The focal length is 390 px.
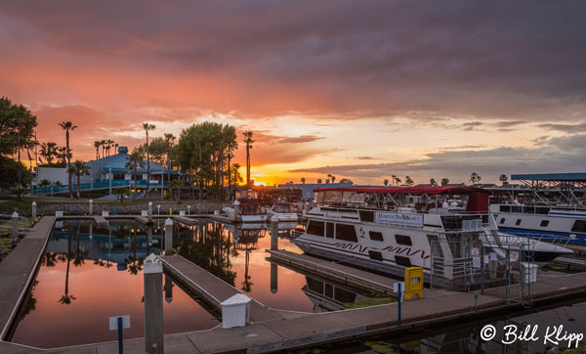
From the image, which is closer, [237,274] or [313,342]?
[313,342]

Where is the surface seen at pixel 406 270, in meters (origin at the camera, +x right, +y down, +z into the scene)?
(4.69, 3.84, 16.16)

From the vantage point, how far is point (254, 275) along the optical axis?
2412cm

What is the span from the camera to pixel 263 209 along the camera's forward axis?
227ft

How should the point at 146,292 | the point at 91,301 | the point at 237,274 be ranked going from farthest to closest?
the point at 237,274
the point at 91,301
the point at 146,292

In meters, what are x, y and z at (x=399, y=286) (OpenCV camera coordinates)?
(3.78, 3.85, 13.86)

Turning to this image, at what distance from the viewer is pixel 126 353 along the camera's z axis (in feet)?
35.1

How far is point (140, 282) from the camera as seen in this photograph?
74.3 feet

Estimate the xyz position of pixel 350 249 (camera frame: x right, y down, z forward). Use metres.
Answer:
(3.95, 5.03, 27.11)

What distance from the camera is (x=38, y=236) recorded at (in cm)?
3562

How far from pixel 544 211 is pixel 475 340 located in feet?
92.9

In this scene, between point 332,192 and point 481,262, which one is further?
point 332,192

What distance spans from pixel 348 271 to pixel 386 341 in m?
9.06

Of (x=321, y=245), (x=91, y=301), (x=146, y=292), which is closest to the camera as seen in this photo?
(x=146, y=292)

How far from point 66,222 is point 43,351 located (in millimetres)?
48591

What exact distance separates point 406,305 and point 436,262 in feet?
18.5

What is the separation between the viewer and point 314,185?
68062 mm

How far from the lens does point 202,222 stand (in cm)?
5775

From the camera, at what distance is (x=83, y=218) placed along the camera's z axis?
189 feet

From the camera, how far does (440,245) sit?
2053 cm

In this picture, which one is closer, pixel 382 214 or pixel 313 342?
pixel 313 342

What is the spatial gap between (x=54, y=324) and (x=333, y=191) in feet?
67.6

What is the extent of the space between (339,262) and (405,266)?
6.17 metres
